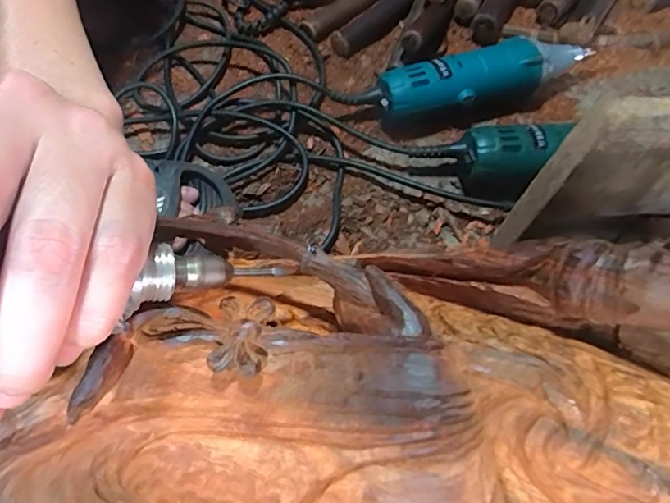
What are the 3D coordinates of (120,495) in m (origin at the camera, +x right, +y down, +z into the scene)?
(-0.077, 0.087, 0.175)

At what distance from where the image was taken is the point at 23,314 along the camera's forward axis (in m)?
0.106

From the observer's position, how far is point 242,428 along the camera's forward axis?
15.5cm

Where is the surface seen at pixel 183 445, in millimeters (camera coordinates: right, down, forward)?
(-50, 62, 161)

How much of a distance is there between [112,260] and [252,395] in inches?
2.51

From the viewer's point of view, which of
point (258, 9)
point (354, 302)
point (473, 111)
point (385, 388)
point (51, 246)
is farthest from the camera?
point (258, 9)

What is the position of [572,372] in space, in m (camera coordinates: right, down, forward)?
(0.067, 0.035, 0.167)

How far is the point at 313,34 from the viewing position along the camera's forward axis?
1.801ft

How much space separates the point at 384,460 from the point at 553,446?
48 millimetres

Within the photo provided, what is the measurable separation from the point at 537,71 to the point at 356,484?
460 mm

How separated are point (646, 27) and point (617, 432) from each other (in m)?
0.568

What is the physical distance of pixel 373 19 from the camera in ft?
1.858

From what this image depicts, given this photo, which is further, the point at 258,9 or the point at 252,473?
the point at 258,9

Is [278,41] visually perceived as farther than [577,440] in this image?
Yes

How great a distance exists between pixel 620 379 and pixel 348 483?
0.288ft

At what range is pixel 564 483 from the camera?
0.151 meters

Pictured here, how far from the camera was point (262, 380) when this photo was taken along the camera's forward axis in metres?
0.159

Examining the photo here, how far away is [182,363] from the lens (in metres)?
0.168

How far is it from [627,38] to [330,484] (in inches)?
22.91

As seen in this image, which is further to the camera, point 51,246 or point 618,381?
point 618,381

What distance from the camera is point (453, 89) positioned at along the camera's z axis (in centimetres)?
49.0

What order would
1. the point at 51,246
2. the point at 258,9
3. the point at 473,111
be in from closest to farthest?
the point at 51,246, the point at 473,111, the point at 258,9

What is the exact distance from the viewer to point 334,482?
144mm
